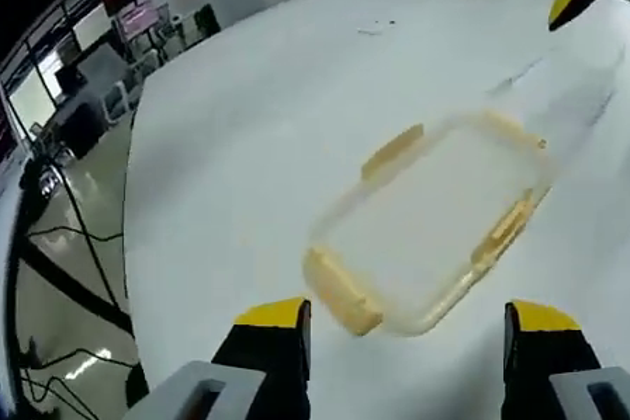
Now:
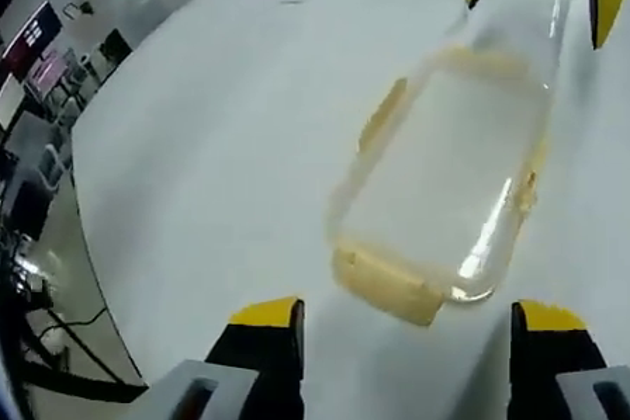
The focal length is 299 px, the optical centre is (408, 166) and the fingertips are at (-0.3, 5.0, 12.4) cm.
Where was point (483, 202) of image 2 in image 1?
[447, 250]
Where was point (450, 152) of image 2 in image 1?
[438, 200]
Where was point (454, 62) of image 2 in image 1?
[478, 124]
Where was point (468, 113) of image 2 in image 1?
[469, 171]
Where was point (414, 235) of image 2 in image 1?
[379, 259]
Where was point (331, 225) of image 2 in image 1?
[316, 230]
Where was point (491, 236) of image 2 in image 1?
[442, 279]
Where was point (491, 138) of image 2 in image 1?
[479, 197]
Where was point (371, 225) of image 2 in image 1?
[348, 241]
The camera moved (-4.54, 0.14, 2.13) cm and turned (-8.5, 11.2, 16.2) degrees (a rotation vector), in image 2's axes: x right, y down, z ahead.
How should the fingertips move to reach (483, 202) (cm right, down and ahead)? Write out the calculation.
Match in image 1: (447, 250)
Lens distortion: small
Corrected for the turn = (447, 250) rotated by (8.5, -11.2, -16.2) degrees = (404, 198)
Disparity in x = 404 − 483 = -79 px
Pixels from centre = 404 − 408 = -4 px
Depth = (focal length × move right − pixels from centre × move ahead) / disparity = (299 × (-4.54) − (-4) × 2.13) / (-79) = (-1357.46 − (-8.52)) / (-79) = -1348.94 / (-79) = 17.1 cm
Right of the camera ≈ 4.4 cm
Down from the camera ≈ 2.2 cm
Offset = (right, down, depth) − fingertips = (4.4, 2.2, 17.1) − (-0.3, 5.0, 12.4) = (4.7, -2.8, 4.7) cm
If I closed now, would that point be between the fingertips? no
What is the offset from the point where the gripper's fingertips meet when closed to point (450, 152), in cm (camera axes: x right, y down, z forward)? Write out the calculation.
Match in image 1: (438, 200)
Lens distortion: small
Corrected for the turn = (438, 200) rotated by (8.5, -11.2, -16.2) degrees = (382, 154)
Disparity in x = 382 − 450 = -68 px
Pixels from centre = 382 − 408 = -26 px
Depth = (focal length × move right − pixels from centre × move ahead) / disparity = (299 × (-4.54) − (-26) × 2.13) / (-68) = (-1357.46 − (-55.38)) / (-68) = -1302.08 / (-68) = 19.1 cm
Right of the camera = (x − centre x) × depth / focal length = (450 − 408) × 19.1 / 299 = 2.7 cm
Down from the camera = (y − centre y) × depth / focal length = (152 − 166) × 19.1 / 299 = -0.9 cm
Offset = (right, down, depth) − fingertips = (2.7, -0.9, 19.1) − (-0.3, 5.0, 12.4) = (3.0, -5.9, 6.7) cm
If I closed now, would that point be between the fingertips? no
